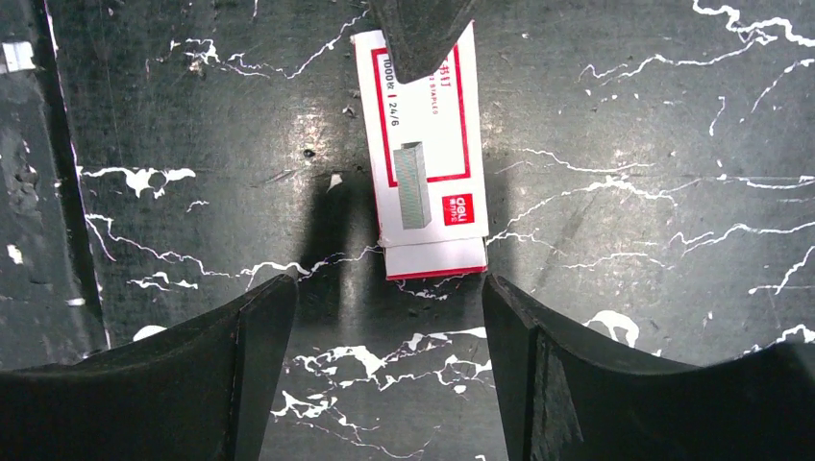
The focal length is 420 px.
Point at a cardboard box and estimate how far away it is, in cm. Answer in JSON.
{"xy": [423, 129], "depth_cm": 13.3}
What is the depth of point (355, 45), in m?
0.130
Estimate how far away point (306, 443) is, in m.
0.180
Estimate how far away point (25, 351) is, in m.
0.173
